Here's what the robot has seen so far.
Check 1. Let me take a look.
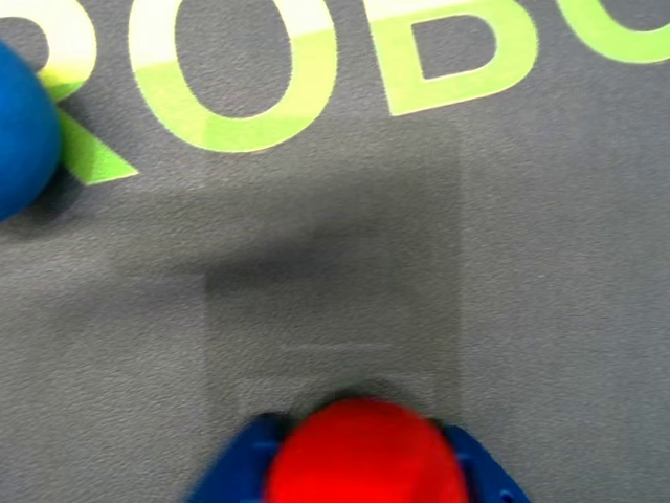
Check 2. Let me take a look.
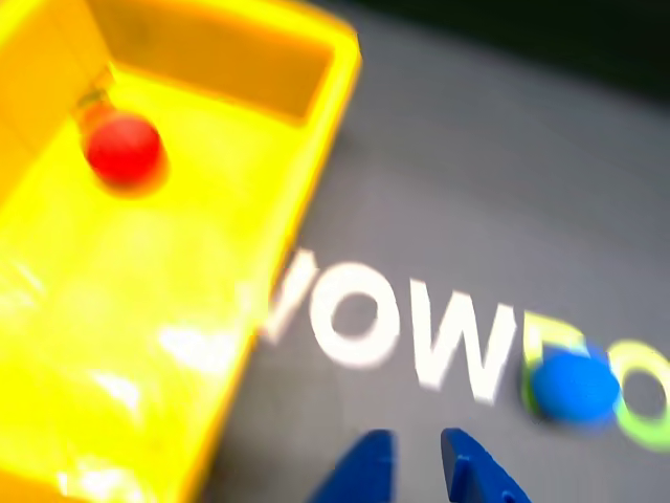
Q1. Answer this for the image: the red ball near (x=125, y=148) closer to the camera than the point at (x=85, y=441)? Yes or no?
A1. No

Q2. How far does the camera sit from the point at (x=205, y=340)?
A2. It's 183 mm away.

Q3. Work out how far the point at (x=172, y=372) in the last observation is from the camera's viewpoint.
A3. Approximately 176 mm.

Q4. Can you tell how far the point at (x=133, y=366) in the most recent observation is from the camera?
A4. Looks like 175 mm.

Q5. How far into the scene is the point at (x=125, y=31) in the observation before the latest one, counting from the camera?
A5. Close to 102 mm.

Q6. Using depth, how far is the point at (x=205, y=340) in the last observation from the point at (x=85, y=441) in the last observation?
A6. That's roughly 66 mm.

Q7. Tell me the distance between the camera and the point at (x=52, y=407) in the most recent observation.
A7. Depth: 164 mm.

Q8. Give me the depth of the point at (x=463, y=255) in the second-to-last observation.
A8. 108 mm.

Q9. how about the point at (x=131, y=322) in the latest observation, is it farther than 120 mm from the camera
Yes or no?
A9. Yes

